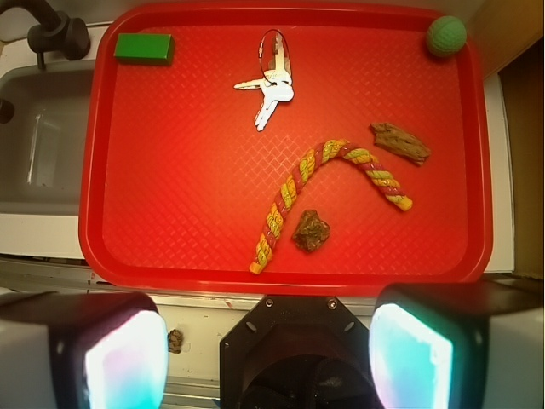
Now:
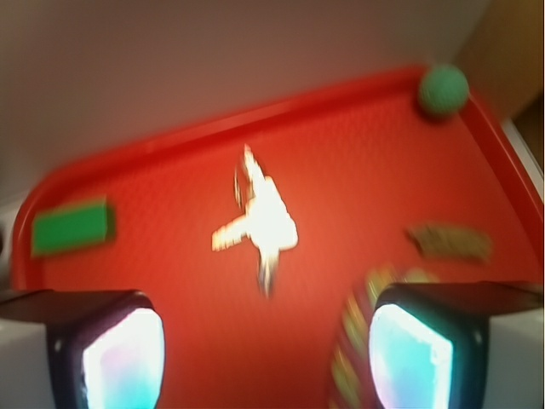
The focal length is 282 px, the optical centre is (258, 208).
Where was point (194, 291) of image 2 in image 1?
[212, 113]
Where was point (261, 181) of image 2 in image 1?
[281, 59]
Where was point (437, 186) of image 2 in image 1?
[410, 103]
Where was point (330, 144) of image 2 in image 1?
[343, 46]
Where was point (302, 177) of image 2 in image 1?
[313, 63]
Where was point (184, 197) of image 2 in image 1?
[225, 50]
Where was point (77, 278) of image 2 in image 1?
[138, 82]
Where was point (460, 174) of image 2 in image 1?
[432, 101]
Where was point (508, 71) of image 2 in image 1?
[501, 35]
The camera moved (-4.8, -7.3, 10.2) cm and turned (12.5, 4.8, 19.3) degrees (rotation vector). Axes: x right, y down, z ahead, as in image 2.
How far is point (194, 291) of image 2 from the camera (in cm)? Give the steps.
Same point in image 1: (212, 113)
Lens distortion: small
Without the rotation = (212, 113) rotated by (-12.5, -4.8, -19.3) degrees = (172, 199)
Disparity in y = 199 - 291 = -92 px
Pixels from centre = 199 - 208 = -9 px
Depth = (focal length · move down - pixels from centre · move ahead) / disparity = (282 · (-7.3) - (-9) · 10.2) / (-92) = (-2058.6 - (-91.8)) / (-92) = -1966.8 / (-92) = 21.4 cm
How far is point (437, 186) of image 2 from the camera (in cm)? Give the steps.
Same point in image 1: (410, 103)
Lens distortion: small
Without the rotation = (410, 103) rotated by (-12.5, -4.8, -19.3) degrees = (343, 135)
Disparity in x = 343 - 437 = -94 px
Pixels from centre = 343 - 258 = 85 px
Depth = (focal length · move right - pixels from centre · move ahead) / disparity = (282 · (-4.8) - 85 · 10.2) / (-94) = (-1353.6 - 867) / (-94) = -2220.6 / (-94) = 23.6 cm
